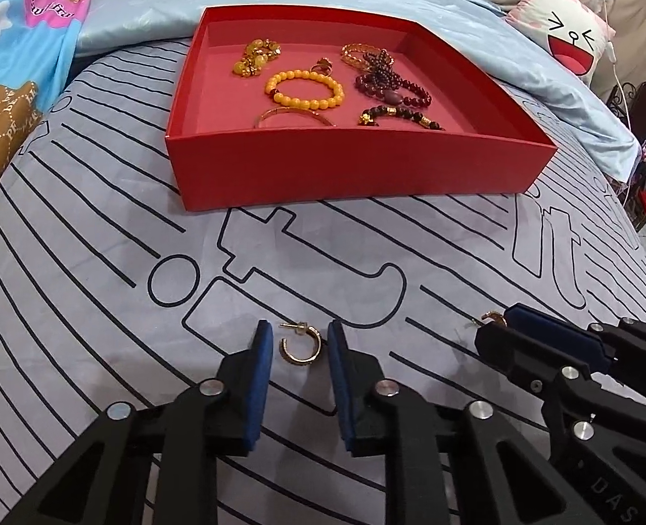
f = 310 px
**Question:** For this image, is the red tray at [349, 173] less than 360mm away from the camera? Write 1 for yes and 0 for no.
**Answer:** 1

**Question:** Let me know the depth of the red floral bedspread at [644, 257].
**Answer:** red floral bedspread not found

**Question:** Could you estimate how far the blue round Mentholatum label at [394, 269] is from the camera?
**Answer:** blue round Mentholatum label not found

